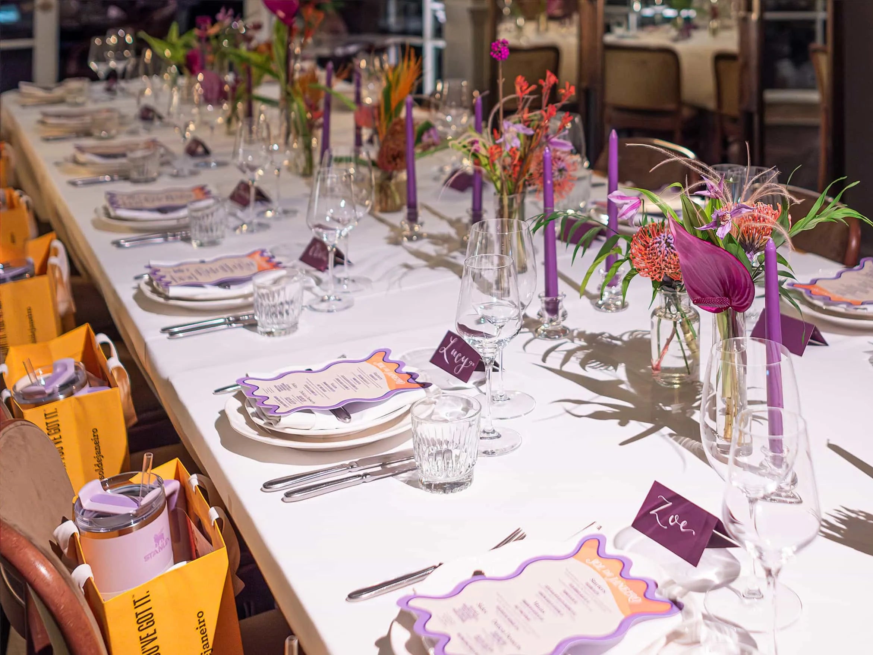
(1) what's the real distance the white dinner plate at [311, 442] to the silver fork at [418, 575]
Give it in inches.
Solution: Roughly 10.4 inches in a straight line.
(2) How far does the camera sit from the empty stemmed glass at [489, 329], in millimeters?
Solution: The depth is 1522 millimeters.
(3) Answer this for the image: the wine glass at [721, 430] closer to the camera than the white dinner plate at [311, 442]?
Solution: yes
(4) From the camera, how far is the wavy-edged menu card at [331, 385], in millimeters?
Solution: The camera is 1581 millimeters from the wavy-edged menu card at [331, 385].
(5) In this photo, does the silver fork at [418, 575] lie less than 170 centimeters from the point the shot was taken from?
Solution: yes
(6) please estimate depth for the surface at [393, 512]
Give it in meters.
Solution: Somewhere near 1.388 meters.
